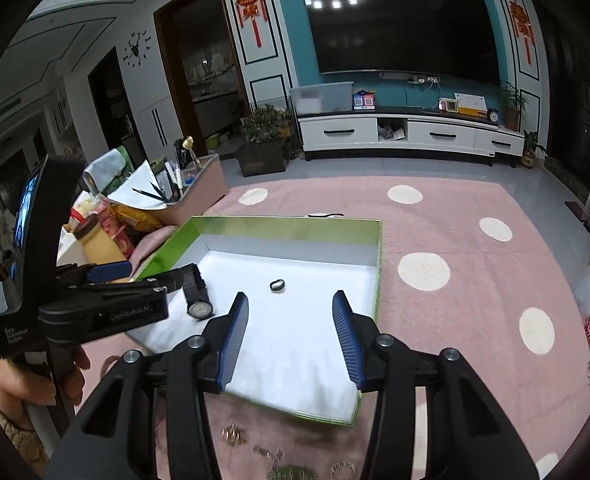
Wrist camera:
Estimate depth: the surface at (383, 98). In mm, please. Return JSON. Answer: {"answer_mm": 1601}
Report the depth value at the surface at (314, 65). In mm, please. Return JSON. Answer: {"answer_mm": 1550}
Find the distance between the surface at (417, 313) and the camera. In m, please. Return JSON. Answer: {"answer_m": 0.222}
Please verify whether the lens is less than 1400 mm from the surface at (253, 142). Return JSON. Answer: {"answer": false}
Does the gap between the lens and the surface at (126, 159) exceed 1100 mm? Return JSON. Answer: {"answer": false}
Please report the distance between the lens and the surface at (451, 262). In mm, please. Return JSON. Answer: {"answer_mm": 263}
